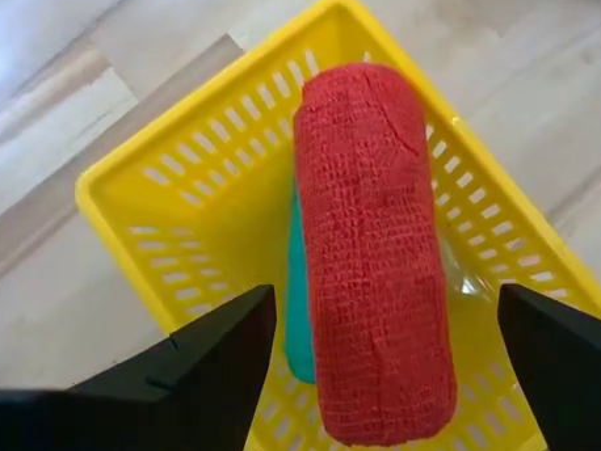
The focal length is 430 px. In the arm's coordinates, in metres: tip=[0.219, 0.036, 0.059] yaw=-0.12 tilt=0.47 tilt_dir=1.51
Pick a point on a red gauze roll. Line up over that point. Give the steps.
Red gauze roll: pixel (368, 248)
Where the gripper would land: (390, 299)
Offset right in the picture ~ -0.006 m
Offset up in the picture ~ 0.012 m
Picture right, in the arm's axes = (cos(yaw), sin(yaw)) = (cos(-0.12), sin(-0.12)) = (0.993, -0.120)
Picture up, in the arm's axes = (-sin(yaw), cos(yaw)) = (0.120, 0.993)
Move = offset right * picture right + offset up * picture up = -0.006 * (0.993, -0.120) + 0.012 * (0.120, 0.993) = (-0.005, 0.013) m
Target = tip + move = (0.219, 0.036) + (-0.005, 0.013) = (0.214, 0.049) m
Length of the move = sqrt((-0.005)**2 + 0.013**2) = 0.014 m
Lined up to begin with (within 0.02 m)? 0.014 < 0.02, so yes
